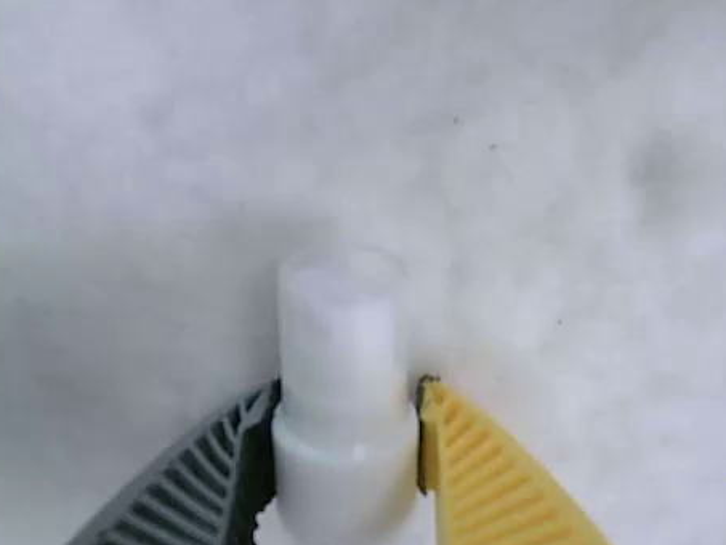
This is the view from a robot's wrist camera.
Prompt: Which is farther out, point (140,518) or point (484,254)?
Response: point (484,254)

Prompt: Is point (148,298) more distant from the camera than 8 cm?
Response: Yes.

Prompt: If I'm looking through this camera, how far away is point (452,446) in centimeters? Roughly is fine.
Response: 11

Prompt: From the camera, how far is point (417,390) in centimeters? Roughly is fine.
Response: 13

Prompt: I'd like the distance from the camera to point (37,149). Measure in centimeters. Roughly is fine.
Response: 11

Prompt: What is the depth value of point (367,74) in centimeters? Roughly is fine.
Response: 11

